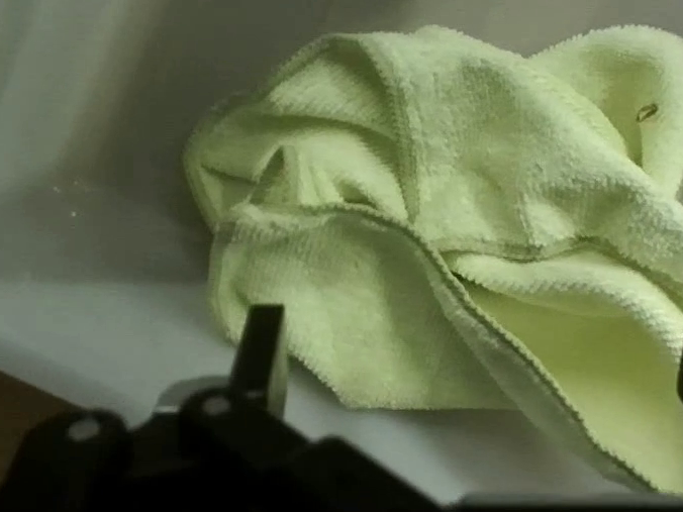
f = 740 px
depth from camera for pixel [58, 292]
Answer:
10.0 inches.
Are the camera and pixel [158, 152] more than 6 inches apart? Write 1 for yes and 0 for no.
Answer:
1
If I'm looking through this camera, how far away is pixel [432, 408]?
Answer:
10.9 inches.
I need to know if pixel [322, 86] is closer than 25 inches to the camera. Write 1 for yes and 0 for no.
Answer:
1
